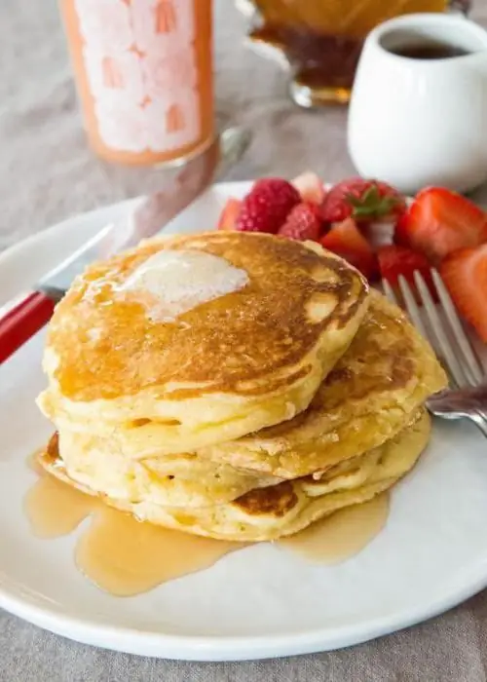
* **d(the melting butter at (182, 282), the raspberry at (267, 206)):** 97 mm
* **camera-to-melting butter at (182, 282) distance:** 354 mm
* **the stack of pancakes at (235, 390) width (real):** 109 mm
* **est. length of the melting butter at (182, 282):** 37 mm
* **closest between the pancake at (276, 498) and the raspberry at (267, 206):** the pancake
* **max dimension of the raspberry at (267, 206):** 24 mm
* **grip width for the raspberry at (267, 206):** 16 mm
